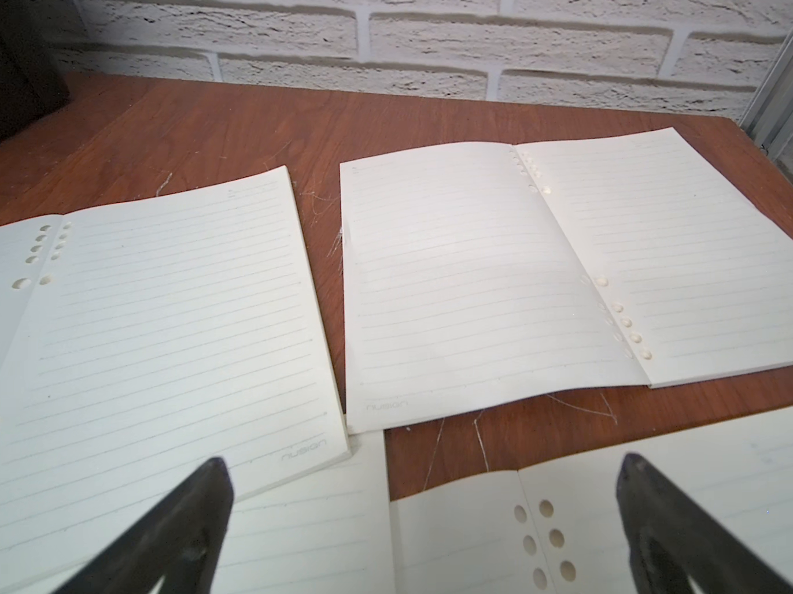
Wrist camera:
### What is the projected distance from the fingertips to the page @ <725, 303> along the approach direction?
Around 12.7 cm forward.

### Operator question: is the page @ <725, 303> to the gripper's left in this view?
No

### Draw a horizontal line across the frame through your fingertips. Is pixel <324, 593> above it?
No.

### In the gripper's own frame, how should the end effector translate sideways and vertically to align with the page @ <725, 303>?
Shift 16.4 cm right and 3.1 cm down.

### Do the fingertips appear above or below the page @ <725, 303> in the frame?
The fingertips appear below the page @ <725, 303> in the frame.

